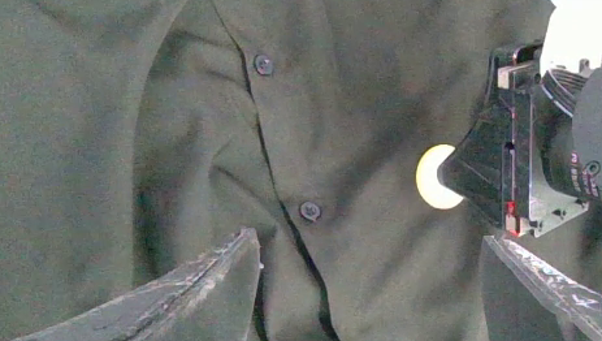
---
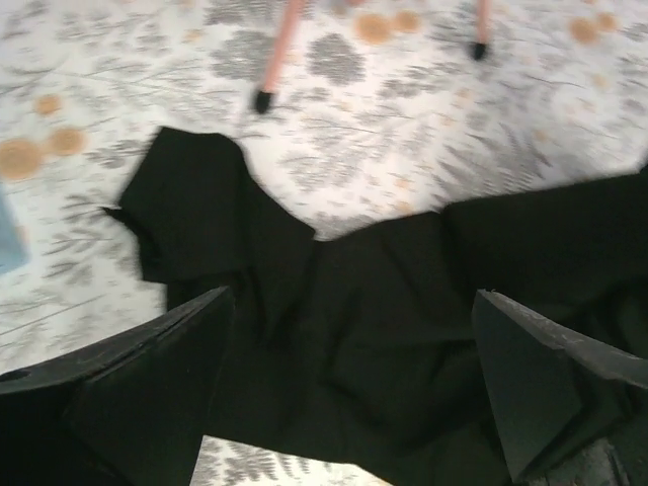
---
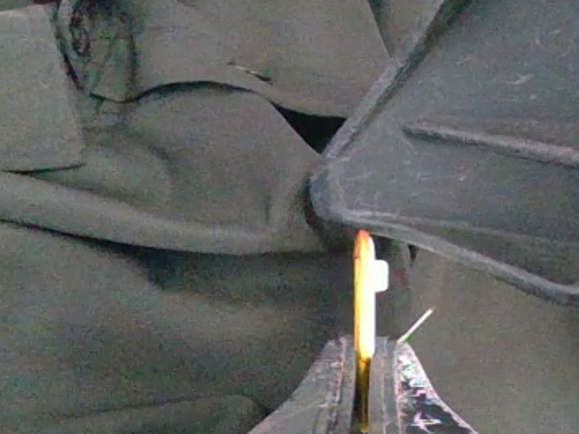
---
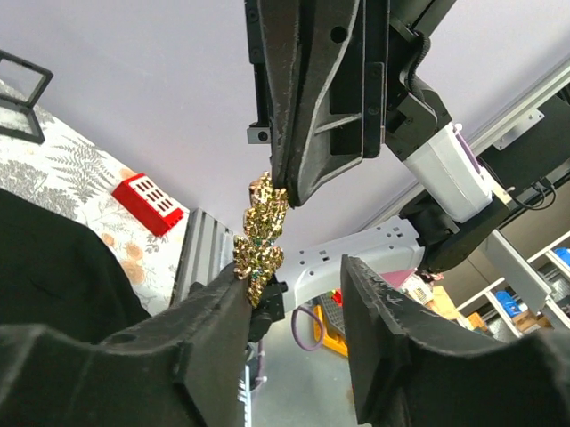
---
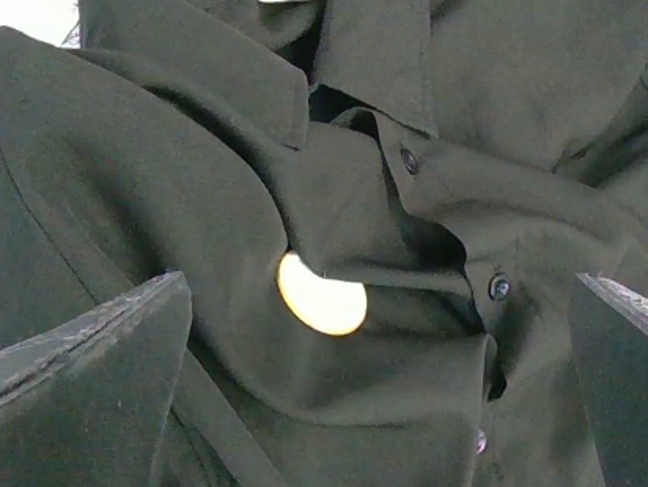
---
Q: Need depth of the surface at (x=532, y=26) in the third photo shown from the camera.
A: 11.5 cm.
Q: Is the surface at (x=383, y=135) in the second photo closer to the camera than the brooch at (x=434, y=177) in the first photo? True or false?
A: False.
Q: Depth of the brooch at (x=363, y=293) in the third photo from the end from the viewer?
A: 13.5 cm.
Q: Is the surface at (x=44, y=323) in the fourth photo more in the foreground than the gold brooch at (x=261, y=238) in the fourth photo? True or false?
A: False.
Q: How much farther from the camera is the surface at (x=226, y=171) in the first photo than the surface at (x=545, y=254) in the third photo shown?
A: 19.9 cm.
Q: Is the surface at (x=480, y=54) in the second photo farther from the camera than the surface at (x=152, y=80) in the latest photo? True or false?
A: True.
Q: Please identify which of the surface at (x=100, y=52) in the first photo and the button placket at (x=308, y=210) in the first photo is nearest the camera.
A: The surface at (x=100, y=52) in the first photo.
